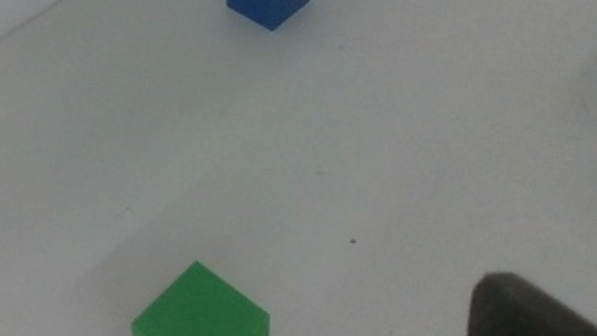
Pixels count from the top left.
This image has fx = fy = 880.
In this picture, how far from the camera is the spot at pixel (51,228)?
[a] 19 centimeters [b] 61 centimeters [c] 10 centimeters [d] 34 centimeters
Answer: b
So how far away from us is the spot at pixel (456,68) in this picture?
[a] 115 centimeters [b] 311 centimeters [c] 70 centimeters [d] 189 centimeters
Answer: c
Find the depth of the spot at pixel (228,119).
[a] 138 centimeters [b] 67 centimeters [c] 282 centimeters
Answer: b
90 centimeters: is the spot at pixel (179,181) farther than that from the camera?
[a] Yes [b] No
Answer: b
